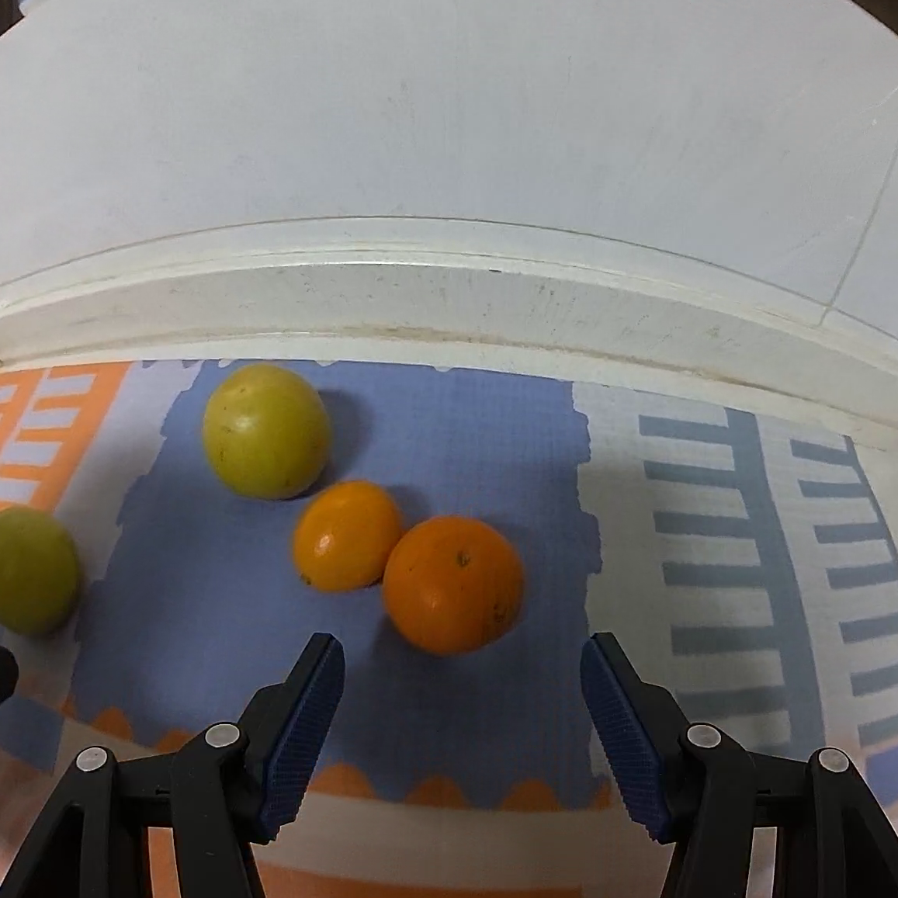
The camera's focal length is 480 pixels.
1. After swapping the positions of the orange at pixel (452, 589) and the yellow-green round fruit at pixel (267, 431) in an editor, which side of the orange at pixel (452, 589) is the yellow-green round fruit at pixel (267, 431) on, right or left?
Right.
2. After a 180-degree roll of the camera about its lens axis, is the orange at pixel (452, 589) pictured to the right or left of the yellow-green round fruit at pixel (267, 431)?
Left.
